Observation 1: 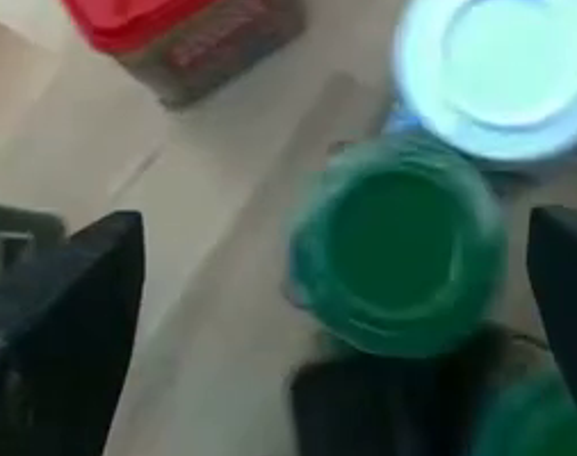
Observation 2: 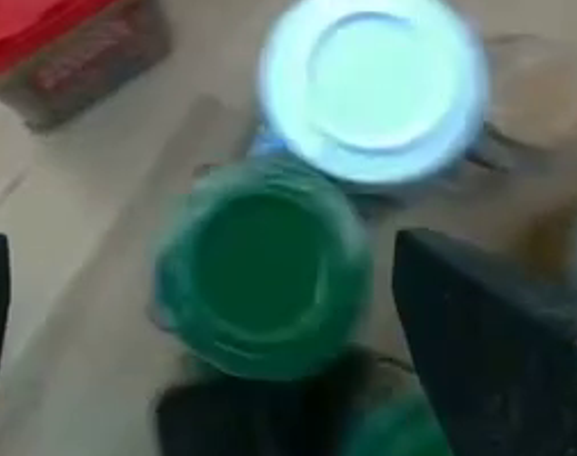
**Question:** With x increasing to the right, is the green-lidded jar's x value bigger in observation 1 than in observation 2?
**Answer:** yes

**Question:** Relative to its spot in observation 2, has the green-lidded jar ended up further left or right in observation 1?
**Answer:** right

